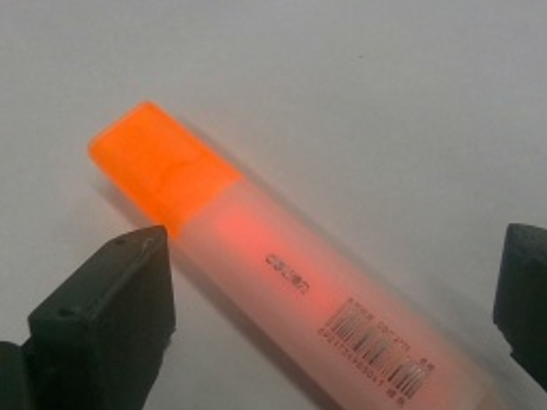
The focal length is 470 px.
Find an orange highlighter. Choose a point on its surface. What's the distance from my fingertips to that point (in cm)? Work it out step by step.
Where the fingertips would meet: at (338, 293), depth ≈ 11.2 cm
Orange highlighter: at (294, 295), depth ≈ 10.3 cm
Forward = object depth − fingertip depth = 10.3 − 11.2 = -0.9 cm
Right of the fingertips ≈ -1.0 cm
Down from the fingertips ≈ 0.0 cm
Total distance = √(forward² + right² + down²) = √((-0.9)² + (-1.0)² + 0.0²) = 1.3 cm
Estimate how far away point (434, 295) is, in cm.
11.7
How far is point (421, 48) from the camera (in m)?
0.153
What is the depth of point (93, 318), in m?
0.067
